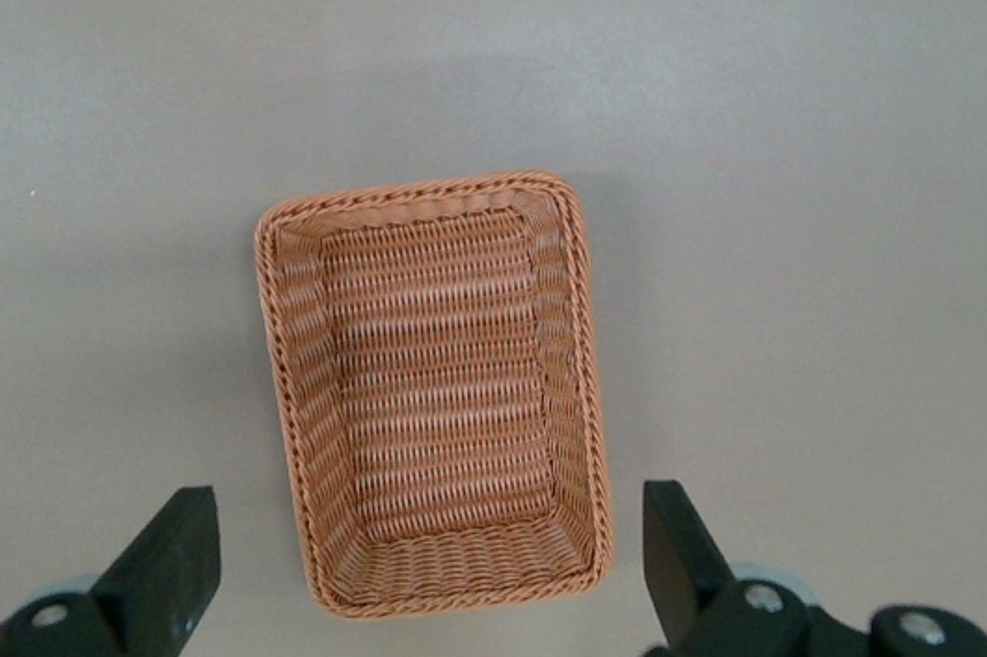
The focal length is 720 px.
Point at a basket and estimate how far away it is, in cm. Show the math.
Pixel: (427, 306)
Endpoints: (413, 187), (464, 607)
Size in the image = √((464 − 413)² + (607 − 187)²) = 423 px
Physical size ≈ 31.7 cm
Distance = focal length × physical size ÷ size in the image = 720 × 31.7 ÷ 423 = 54.0 cm
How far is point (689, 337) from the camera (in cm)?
60.0
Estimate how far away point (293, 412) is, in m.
0.541
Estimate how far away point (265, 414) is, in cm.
60.7
